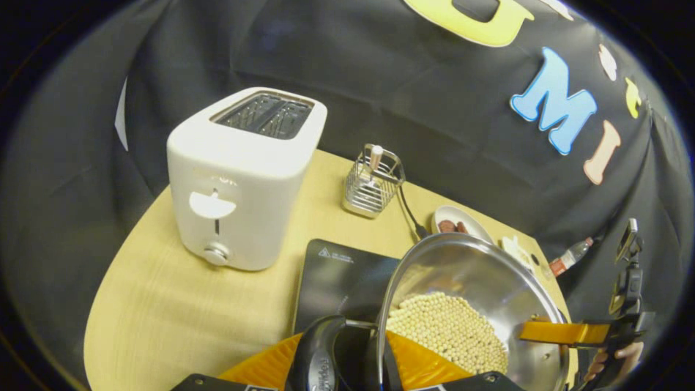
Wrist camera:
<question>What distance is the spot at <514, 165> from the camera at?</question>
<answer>It's roughly 59.2 cm from the lens.</answer>
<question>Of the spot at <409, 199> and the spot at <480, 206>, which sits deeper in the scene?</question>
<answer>The spot at <480, 206> lies farther out.</answer>
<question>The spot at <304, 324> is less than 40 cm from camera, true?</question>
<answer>yes</answer>
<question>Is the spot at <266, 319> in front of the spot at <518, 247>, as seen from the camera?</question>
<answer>yes</answer>
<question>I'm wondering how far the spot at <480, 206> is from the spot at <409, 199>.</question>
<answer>Close to 32.4 cm.</answer>
